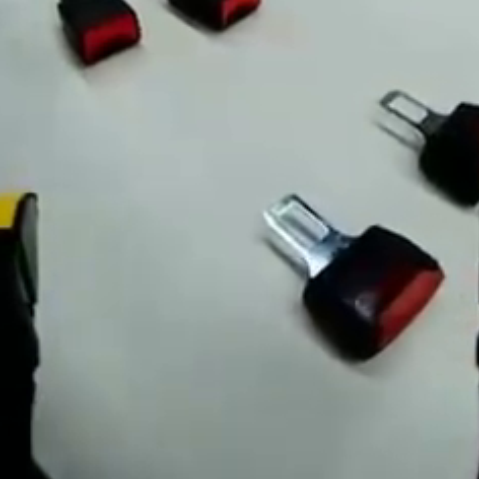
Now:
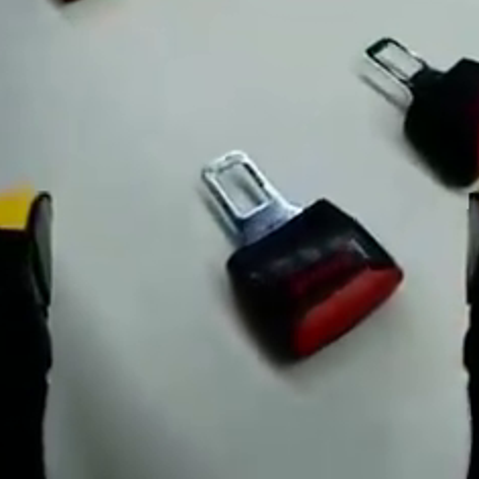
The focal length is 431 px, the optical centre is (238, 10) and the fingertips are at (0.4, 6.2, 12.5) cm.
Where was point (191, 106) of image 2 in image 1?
[234, 159]
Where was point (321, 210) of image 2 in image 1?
[374, 234]
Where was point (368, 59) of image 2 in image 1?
[381, 110]
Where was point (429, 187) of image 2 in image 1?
[446, 211]
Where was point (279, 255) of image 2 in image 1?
[344, 274]
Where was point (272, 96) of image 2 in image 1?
[304, 146]
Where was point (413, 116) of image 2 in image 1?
[426, 154]
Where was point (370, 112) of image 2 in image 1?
[389, 154]
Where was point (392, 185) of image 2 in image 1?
[417, 212]
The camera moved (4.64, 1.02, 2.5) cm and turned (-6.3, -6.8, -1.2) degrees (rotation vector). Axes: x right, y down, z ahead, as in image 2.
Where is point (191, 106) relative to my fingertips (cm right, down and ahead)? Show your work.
In image 1: (234, 159)
Lens distortion: small
With the camera's turn undone = (234, 159) rotated by (6.3, 6.8, 1.2) degrees = (282, 109)
Disparity in x = 282 - 191 = 91 px
Pixels from centre = 282 - 238 = 44 px
Depth = (focal length * move right - pixels from centre * move ahead) / disparity = (431 * 4.64 - 44 * 2.5) / 91 = (1999.84 - 110) / 91 = 1889.84 / 91 = 20.8 cm
Right of the camera = (x - centre x) * depth / focal length = (191 - 238) * 20.8 / 431 = -2.3 cm
Down from the camera = (y - centre y) * depth / focal length = (106 - 10) * 20.8 / 431 = 4.6 cm
Offset = (right, down, depth) - fingertips = (-2.3, 4.6, 20.8) - (0.4, 6.2, 12.5) = (-2.7, -1.6, 8.3) cm
Is that point where the fingertips would close? no
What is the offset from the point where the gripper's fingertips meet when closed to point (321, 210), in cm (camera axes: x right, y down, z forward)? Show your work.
In image 1: (374, 234)
Lens distortion: too large to triangulate
Depth ≈ 13.4 cm
Right of the camera ≈ 2.8 cm
Down from the camera ≈ 6.8 cm
Offset = (right, down, depth) - fingertips = (2.8, 6.8, 13.4) - (0.4, 6.2, 12.5) = (2.4, 0.6, 0.9) cm
Is that point where the fingertips would close? maybe
